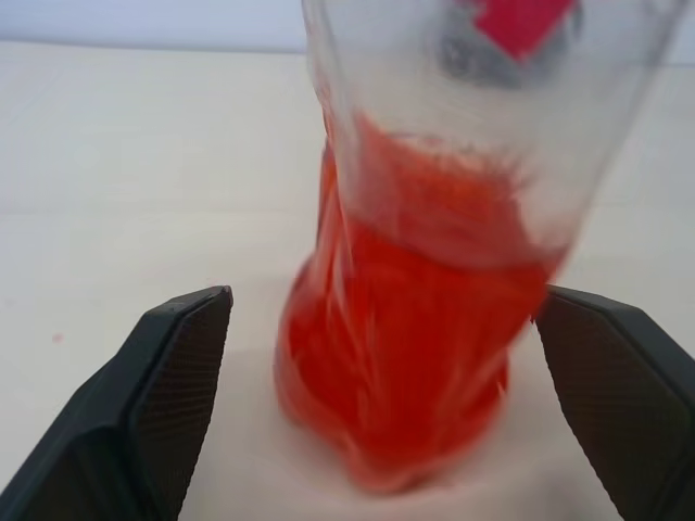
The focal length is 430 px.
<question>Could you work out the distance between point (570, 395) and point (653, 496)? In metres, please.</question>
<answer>approx 0.022 m</answer>
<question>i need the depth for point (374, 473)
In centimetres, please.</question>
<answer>The depth is 9.4 cm.</answer>
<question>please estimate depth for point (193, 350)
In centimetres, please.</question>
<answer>Close to 7.7 cm.</answer>
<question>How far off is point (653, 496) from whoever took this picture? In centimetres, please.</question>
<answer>Looks like 6.4 cm.</answer>
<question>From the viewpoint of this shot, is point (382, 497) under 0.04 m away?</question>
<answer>No.</answer>
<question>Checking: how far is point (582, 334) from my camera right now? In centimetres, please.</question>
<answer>Around 8.1 cm.</answer>
